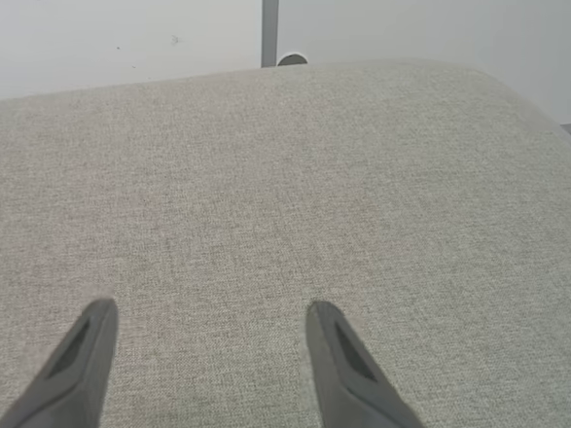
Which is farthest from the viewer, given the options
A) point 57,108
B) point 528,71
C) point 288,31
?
point 528,71

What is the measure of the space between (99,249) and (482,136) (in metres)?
0.252

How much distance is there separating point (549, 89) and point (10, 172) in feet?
2.658

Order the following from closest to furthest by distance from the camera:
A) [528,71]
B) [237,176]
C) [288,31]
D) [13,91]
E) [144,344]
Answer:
[144,344] < [237,176] < [13,91] < [288,31] < [528,71]

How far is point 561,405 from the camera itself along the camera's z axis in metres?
0.199

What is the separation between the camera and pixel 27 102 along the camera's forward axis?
0.348m

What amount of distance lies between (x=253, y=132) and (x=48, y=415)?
10.16 inches

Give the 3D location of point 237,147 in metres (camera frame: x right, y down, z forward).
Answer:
(-0.030, -0.041, 0.300)

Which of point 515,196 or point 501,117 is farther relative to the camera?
point 501,117

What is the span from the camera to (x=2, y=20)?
0.467 metres

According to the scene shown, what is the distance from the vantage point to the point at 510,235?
0.872ft

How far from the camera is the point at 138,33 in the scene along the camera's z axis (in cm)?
52.2

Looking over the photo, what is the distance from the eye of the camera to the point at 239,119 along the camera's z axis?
1.068 feet

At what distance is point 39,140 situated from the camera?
0.963ft

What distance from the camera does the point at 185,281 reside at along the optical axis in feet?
0.708

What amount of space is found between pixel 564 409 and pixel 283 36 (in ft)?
1.798

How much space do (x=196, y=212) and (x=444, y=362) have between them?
13.3 centimetres

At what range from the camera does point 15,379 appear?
0.569 ft

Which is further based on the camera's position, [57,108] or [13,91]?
[13,91]

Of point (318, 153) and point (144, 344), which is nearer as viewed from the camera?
point (144, 344)

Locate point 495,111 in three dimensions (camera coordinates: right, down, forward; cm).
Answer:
(14.6, -7.2, 37.2)

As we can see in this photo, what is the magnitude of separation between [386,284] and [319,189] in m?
0.069

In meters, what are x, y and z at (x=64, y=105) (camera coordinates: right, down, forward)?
(-0.163, -0.081, 0.341)
